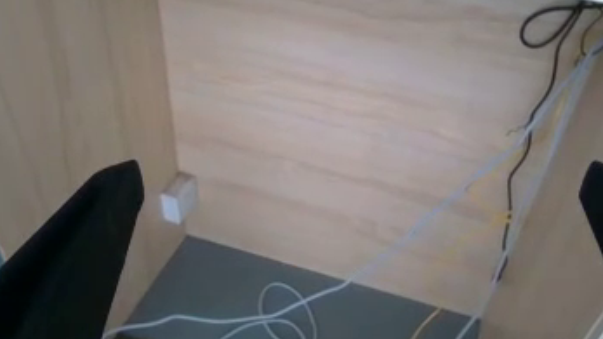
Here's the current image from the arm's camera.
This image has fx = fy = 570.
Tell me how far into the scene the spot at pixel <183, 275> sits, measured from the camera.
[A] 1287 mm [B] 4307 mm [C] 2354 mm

A

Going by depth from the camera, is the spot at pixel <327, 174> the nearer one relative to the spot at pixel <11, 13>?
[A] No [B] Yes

A

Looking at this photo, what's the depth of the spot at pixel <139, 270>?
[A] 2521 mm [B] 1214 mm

B

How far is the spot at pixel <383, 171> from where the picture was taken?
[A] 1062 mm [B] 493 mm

A

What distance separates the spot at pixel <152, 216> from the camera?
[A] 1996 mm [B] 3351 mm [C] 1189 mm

C

